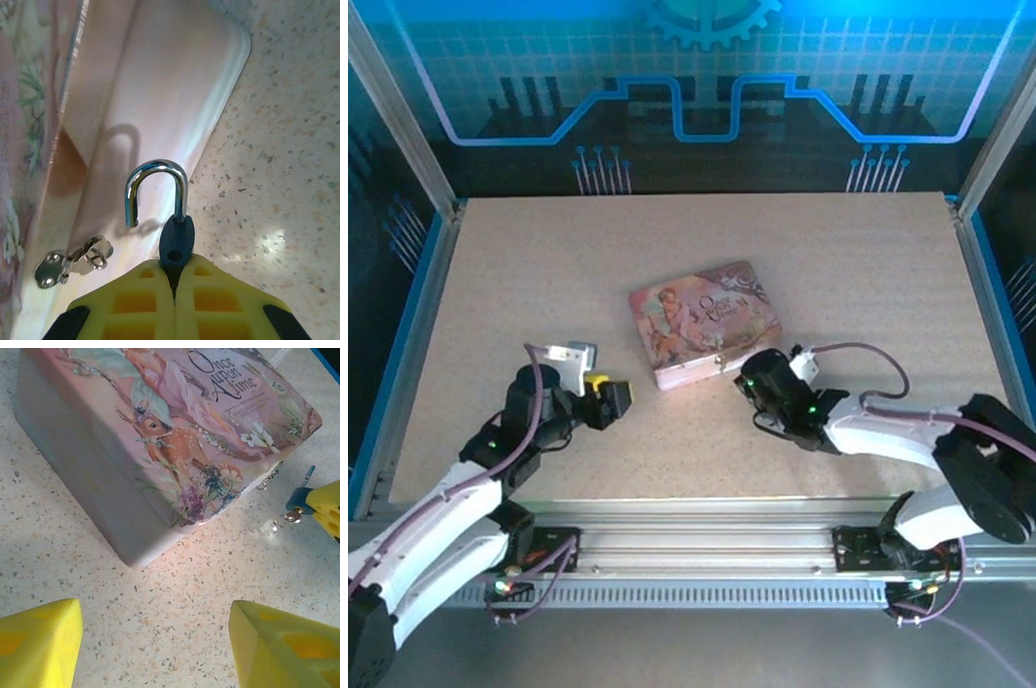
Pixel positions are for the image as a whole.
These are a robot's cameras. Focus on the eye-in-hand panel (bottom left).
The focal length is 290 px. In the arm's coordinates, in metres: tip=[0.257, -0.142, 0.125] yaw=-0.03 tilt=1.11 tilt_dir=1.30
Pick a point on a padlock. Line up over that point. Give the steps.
Padlock: pixel (297, 501)
Where the gripper would land: (75, 654)
Error right in the image ≈ 0.172 m
Error up in the image ≈ 0.131 m
Image right, in the arm's axes = (cos(yaw), sin(yaw)) = (cos(-0.03), sin(-0.03)) = (1.000, -0.030)
Image up, in the arm's axes = (-sin(yaw), cos(yaw)) = (0.030, 1.000)
Move = error right * image right + error up * image up = 0.172 * (1.000, -0.030) + 0.131 * (0.030, 1.000) = (0.176, 0.126) m
Goal = tip + move = (0.257, -0.142) + (0.176, 0.126) = (0.433, -0.016) m
Distance to move = sqrt(0.176^2 + 0.126^2) = 0.216 m
Already lined up (within 0.02 m)? 0.216 >= 0.02, so no
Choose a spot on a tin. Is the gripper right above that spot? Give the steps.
Tin: pixel (159, 423)
Where the gripper would land: (75, 654)
Error right in the image ≈ 0.015 m
Error up in the image ≈ 0.125 m
Image right, in the arm's axes = (cos(yaw), sin(yaw)) = (cos(-0.03), sin(-0.03)) = (1.000, -0.030)
Image up, in the arm's axes = (-sin(yaw), cos(yaw)) = (0.030, 1.000)
Move = error right * image right + error up * image up = 0.015 * (1.000, -0.030) + 0.125 * (0.030, 1.000) = (0.019, 0.125) m
Goal = tip + move = (0.257, -0.142) + (0.019, 0.125) = (0.276, -0.017) m
Distance to move = sqrt(0.019^2 + 0.125^2) = 0.126 m
Lined up (within 0.02 m)? 0.126 >= 0.02, so no
